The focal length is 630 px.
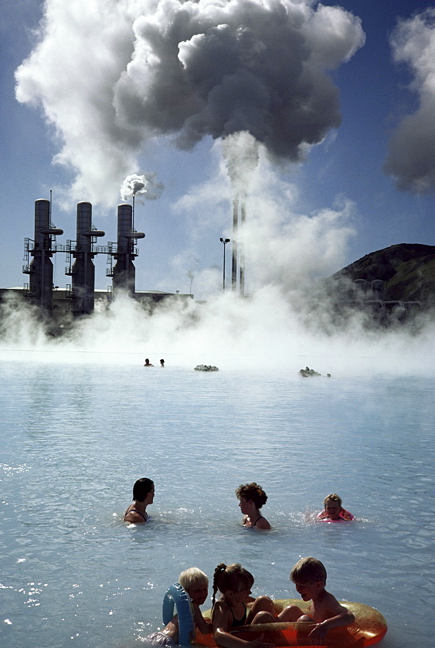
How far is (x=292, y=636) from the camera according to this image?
4.15m

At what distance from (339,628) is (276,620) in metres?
0.43

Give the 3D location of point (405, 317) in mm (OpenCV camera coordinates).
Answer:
(17880, -568, 60052)

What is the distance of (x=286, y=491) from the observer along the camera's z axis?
346 inches

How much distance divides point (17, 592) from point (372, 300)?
6189 centimetres

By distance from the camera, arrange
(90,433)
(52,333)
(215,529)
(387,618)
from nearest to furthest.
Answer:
(387,618) < (215,529) < (90,433) < (52,333)

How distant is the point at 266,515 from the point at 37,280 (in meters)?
49.5

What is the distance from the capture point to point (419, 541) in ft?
21.8

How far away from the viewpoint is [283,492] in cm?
873

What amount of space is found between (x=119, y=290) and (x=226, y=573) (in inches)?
1988

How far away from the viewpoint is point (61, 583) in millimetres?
5378

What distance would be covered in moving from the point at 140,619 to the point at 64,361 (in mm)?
30565

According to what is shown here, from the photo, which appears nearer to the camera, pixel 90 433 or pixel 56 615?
pixel 56 615

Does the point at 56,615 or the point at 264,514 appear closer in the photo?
the point at 56,615

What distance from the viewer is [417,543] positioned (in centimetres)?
660

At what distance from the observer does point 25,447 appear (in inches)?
451

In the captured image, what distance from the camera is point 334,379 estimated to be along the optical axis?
26.9 metres

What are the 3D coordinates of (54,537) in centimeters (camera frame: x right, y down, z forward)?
(-174, 227, 655)

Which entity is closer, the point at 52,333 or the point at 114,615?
the point at 114,615

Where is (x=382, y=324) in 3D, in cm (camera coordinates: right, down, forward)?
(1575, 2, 6001)

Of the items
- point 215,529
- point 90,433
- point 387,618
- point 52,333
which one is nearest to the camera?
point 387,618

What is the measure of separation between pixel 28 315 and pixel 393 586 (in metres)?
50.8

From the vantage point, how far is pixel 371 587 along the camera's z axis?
5.46m
